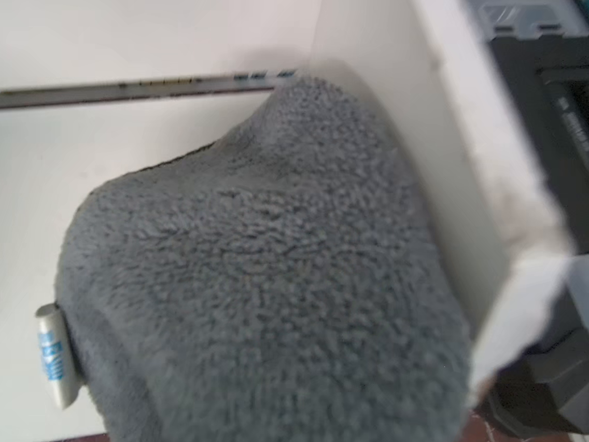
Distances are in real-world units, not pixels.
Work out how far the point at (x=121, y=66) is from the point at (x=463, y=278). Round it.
approximately 15 cm
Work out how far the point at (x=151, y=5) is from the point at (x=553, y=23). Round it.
approximately 40 cm
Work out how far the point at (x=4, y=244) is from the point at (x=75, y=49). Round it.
approximately 9 cm
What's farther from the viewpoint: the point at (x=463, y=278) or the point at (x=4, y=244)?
the point at (x=4, y=244)
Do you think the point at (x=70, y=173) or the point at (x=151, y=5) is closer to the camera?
the point at (x=151, y=5)
